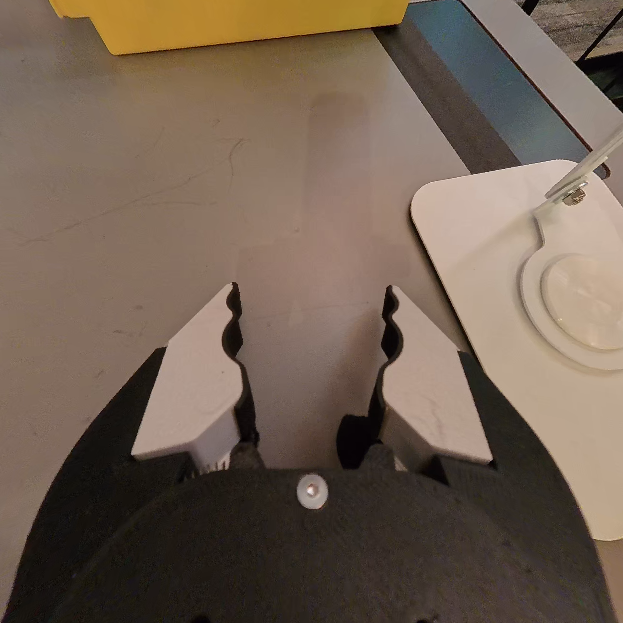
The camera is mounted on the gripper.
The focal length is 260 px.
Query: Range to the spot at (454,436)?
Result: 0.063 m
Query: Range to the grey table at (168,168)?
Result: 0.185 m
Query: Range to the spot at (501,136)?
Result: 0.222 m
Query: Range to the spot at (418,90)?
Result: 0.232 m
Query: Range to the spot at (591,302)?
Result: 0.163 m
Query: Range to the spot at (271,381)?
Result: 0.146 m
